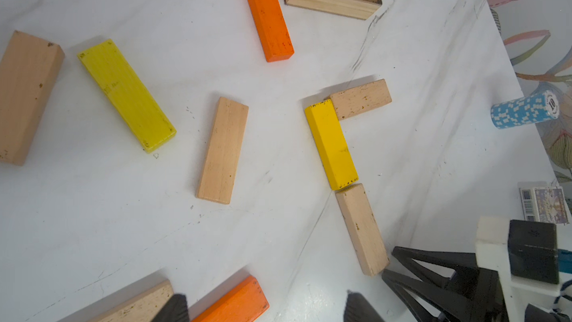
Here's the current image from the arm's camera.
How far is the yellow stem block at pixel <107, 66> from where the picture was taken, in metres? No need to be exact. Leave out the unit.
0.22
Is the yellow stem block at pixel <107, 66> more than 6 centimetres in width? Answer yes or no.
No.
